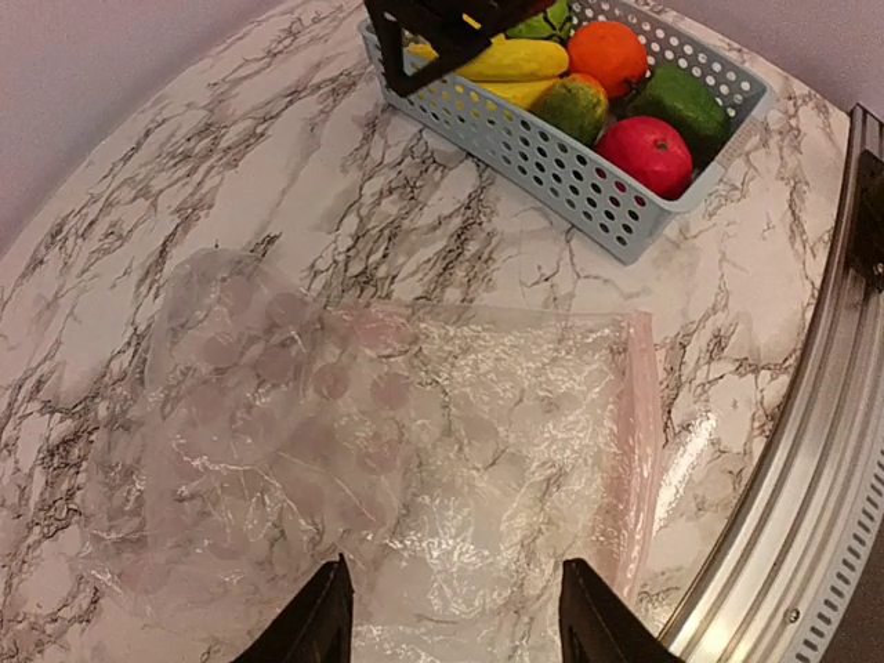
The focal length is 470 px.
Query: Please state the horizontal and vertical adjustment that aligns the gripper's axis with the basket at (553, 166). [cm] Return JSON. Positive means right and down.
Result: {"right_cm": 6.7, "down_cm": -7.1}
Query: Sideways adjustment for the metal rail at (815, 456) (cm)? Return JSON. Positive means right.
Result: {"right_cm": 26.2}
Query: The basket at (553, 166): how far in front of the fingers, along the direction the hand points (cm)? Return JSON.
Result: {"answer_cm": 25.2}
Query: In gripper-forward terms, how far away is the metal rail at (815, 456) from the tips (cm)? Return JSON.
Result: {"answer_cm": 13.9}
